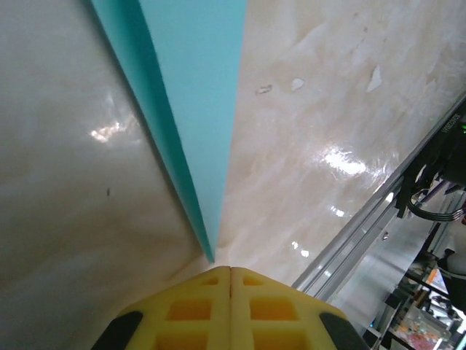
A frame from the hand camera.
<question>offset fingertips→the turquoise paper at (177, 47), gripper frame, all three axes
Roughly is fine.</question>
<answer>1 cm to the left, 7 cm up, 1 cm back</answer>
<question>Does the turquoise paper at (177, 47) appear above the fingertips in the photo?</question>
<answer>yes</answer>
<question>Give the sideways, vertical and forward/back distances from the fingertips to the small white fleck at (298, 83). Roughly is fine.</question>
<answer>2 cm to the right, 6 cm up, 3 cm forward</answer>
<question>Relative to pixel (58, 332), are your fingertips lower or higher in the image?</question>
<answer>higher</answer>
